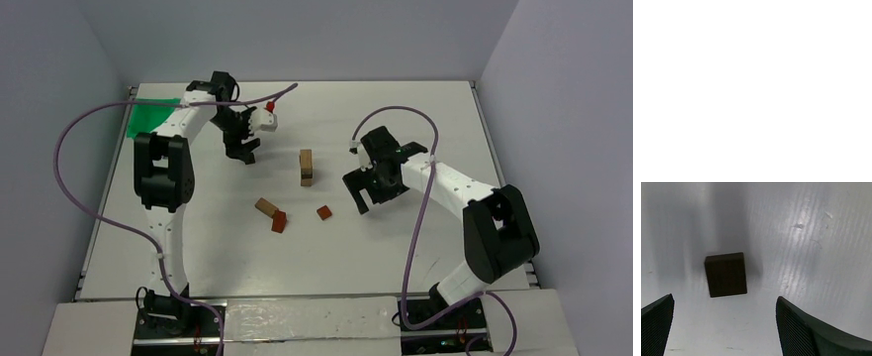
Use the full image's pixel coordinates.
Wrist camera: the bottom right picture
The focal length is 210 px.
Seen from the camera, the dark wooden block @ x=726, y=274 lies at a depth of 6 in.
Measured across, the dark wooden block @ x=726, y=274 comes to 1 in.
